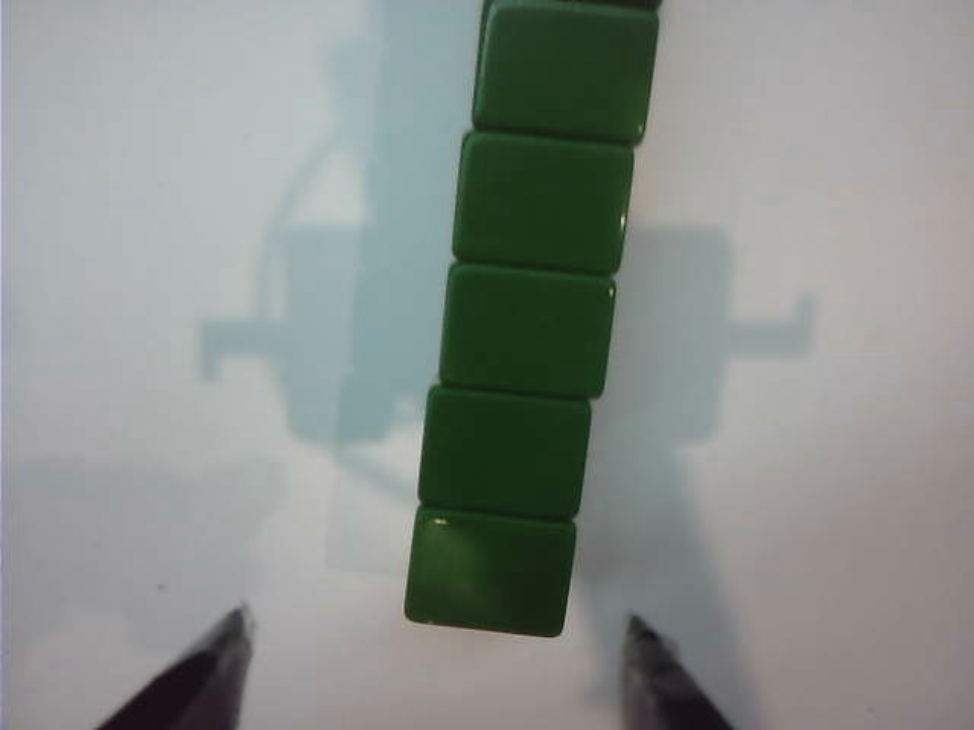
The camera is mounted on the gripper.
Operator: Do you know how wide the end tile is?
[a] 0.043 metres
[b] 0.021 metres
[c] 0.005 metres
[d] 0.010 metres
Robot: [a] 0.043 metres
